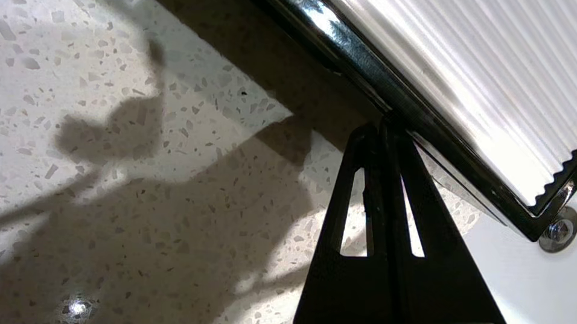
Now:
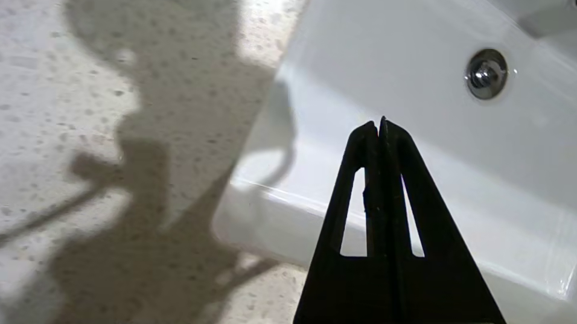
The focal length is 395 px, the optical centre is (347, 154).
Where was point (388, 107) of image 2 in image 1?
hidden
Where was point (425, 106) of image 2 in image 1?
[494, 250]
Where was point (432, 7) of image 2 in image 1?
hidden
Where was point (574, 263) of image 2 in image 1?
out of view
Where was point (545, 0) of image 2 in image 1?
out of view
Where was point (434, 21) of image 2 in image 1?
hidden
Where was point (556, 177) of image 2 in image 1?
out of view
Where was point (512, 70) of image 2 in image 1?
out of view
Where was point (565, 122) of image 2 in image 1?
out of view
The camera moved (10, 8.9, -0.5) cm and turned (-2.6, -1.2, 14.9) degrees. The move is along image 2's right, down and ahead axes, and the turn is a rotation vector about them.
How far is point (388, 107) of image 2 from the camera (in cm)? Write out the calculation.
In image 1: hidden, so can't triangulate
Depth ≈ 40.6 cm
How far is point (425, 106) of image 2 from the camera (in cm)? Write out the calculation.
In image 1: (494, 250)
Lens distortion: small
Corrected for the turn = (494, 250) rotated by (2.6, 1.2, -14.9) degrees = (520, 190)
Disparity in x = 520 − 425 = 95 px
Pixels from centre = 520 − 347 = 173 px
Depth = (focal length × move right − pixels from centre × move ahead) / disparity = (395 × 10 − 173 × (-0.5)) / 95 = (3950 − (-86.5)) / 95 = 4036.5 / 95 = 42.5 cm
